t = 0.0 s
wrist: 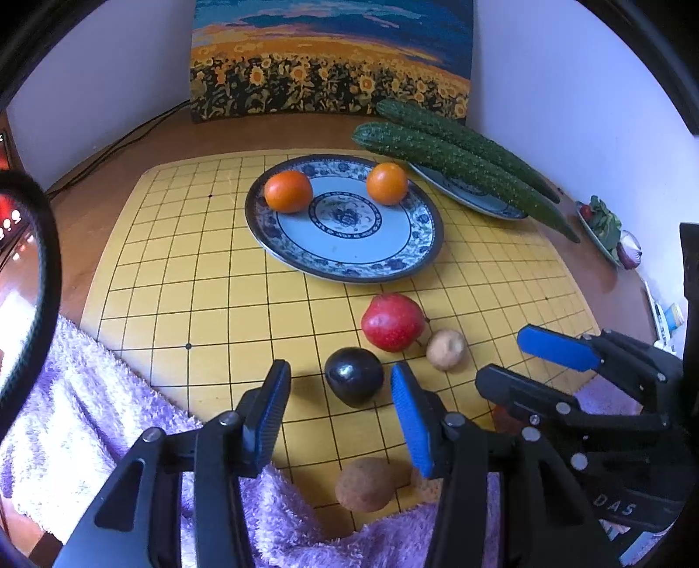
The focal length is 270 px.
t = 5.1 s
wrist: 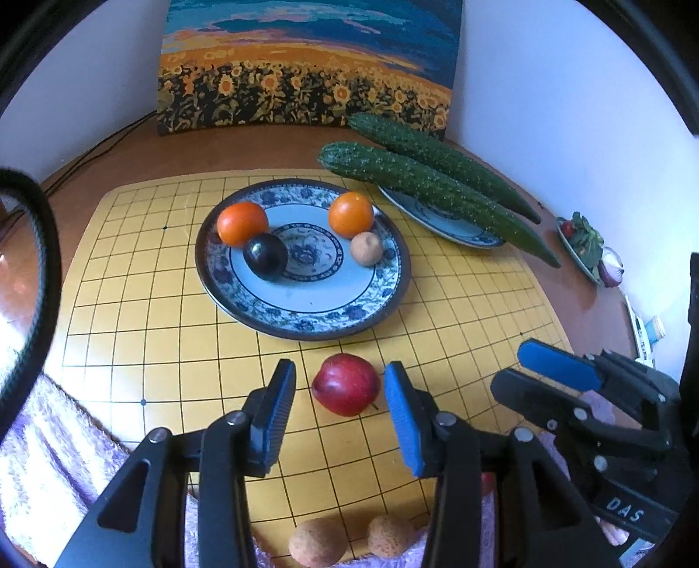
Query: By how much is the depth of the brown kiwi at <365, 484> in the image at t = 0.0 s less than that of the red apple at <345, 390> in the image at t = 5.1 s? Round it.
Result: 1 inch
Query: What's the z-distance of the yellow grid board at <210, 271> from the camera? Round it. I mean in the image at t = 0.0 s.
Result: Around 6 inches
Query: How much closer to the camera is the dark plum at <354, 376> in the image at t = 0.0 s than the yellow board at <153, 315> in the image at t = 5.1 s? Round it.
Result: 1 inch
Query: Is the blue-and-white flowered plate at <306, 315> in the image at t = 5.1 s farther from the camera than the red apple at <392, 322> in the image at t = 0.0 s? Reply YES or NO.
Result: YES
